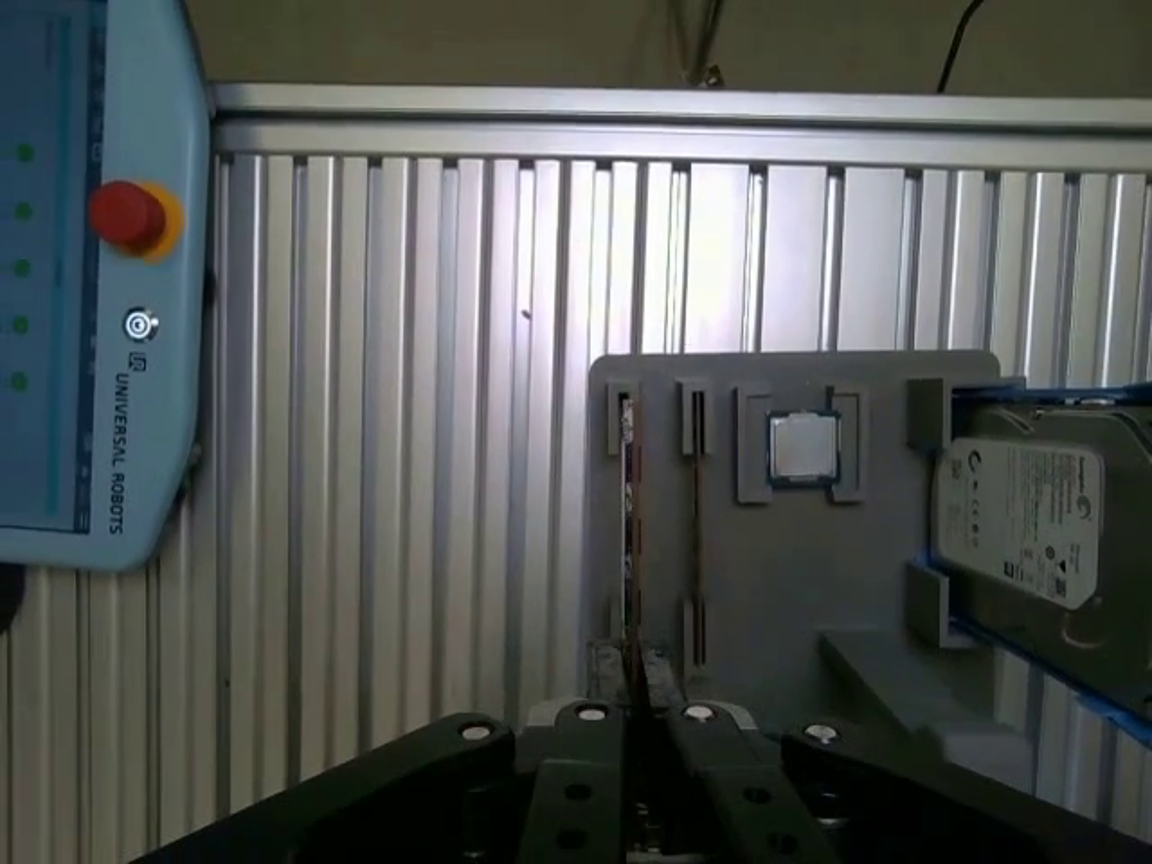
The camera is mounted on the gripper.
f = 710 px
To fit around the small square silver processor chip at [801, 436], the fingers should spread 3 centimetres.
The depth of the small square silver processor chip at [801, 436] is 35 centimetres.
